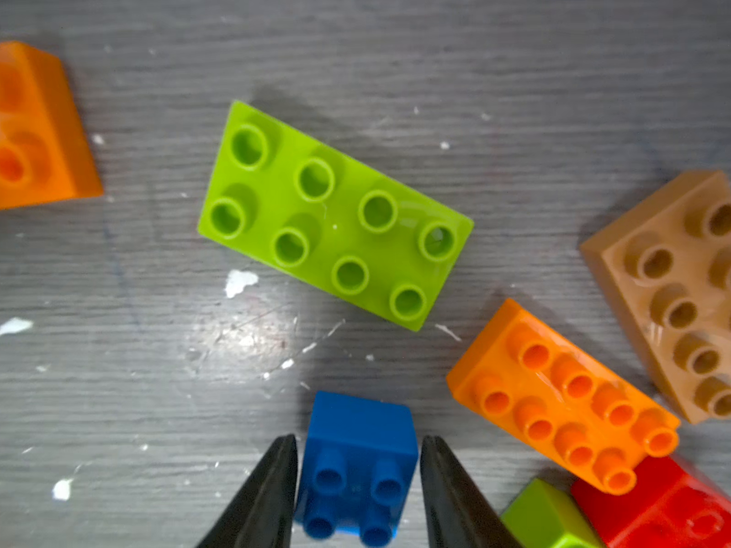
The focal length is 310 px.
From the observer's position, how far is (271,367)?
0.097 meters

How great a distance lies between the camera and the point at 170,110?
0.078 metres

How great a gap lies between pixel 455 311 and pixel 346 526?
0.066 meters

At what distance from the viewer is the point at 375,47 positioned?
0.241ft

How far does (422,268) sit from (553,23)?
61 mm

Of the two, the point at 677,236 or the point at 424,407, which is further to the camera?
the point at 424,407

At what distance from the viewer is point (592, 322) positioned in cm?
9.2

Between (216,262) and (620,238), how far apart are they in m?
0.108

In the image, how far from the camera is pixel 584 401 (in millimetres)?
84

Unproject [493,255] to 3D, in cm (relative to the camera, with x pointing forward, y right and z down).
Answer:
(8.7, 3.6, -0.5)

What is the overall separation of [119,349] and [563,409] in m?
0.135

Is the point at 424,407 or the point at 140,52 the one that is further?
the point at 424,407

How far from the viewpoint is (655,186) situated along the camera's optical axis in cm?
8.1

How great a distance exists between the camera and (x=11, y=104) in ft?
0.228

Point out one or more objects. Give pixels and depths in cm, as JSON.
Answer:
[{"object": "flat lime-green eight-stud brick", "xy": [335, 213], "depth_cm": 7.4}, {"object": "small square blue plastic brick", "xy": [360, 427], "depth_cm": 8.9}, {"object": "tan eight-stud brick", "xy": [702, 304], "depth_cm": 7.9}, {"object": "red brick", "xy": [673, 512], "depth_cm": 8.6}, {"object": "small lime-green brick", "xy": [545, 517], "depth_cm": 9.8}, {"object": "orange eight-stud brick", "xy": [558, 398], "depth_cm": 8.8}]

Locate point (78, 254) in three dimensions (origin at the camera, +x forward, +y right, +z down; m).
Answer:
(0.089, -0.082, -0.005)

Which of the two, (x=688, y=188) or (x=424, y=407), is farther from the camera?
(x=424, y=407)

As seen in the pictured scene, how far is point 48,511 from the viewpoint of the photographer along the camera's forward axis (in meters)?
0.116
